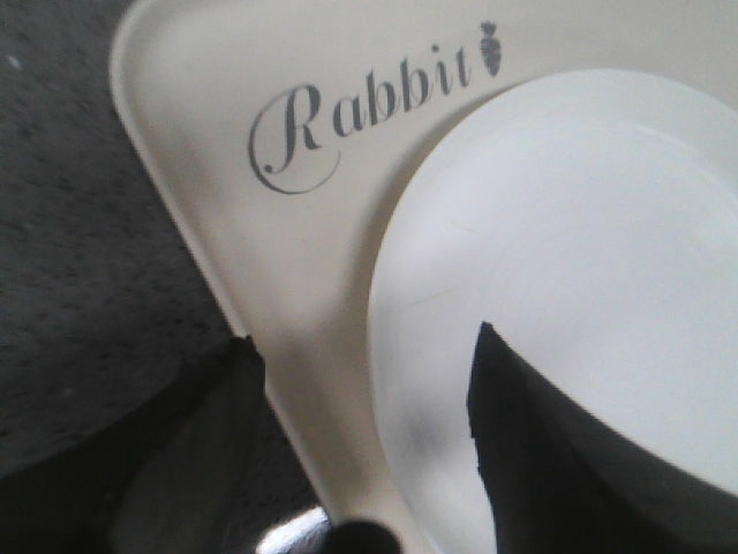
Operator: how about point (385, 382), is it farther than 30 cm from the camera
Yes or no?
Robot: No.
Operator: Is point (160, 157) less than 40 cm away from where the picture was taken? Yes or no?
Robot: Yes.
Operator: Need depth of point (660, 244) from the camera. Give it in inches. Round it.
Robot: 8 in.
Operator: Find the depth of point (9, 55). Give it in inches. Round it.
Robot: 6 in.
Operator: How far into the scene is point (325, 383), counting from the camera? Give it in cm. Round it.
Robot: 17 cm.
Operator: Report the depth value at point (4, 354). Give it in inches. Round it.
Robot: 6 in.
